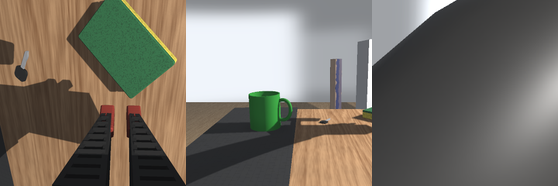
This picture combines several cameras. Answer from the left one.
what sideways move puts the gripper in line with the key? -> 148 millimeters to the left
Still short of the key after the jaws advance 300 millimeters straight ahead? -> No
